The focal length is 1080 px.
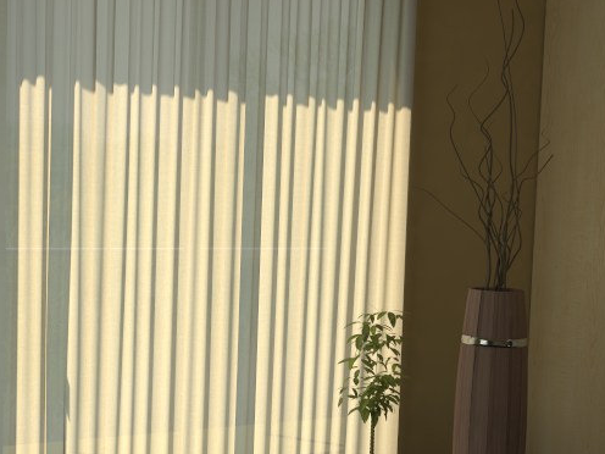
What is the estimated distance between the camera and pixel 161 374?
3.77 metres

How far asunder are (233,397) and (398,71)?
141cm

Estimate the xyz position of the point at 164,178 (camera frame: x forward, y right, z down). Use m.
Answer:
(3.75, -0.48, -0.17)

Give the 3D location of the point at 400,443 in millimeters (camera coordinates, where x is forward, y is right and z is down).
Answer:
(4411, 398, 882)

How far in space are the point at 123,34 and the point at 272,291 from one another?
108 cm

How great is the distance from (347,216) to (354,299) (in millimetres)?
323

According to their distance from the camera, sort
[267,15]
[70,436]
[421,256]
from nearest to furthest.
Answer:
[70,436] < [267,15] < [421,256]

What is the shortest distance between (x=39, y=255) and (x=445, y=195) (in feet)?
5.70

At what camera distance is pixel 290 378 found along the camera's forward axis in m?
4.06

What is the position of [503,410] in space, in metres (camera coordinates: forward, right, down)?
(3.62, 0.66, 0.61)

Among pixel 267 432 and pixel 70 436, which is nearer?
pixel 70 436

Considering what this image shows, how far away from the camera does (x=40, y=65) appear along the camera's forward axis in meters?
3.52

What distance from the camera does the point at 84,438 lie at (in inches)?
143

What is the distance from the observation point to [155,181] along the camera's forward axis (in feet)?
12.3

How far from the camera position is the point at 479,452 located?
3.63 meters

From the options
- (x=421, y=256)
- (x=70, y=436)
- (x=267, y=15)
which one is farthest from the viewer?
(x=421, y=256)

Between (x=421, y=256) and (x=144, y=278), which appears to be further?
(x=421, y=256)

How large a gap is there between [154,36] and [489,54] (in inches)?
59.7

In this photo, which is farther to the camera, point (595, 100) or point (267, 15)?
point (595, 100)

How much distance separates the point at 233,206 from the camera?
3915 mm

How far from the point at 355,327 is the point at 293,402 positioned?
0.39m

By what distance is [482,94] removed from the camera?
4.55 m

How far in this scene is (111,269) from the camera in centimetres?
368
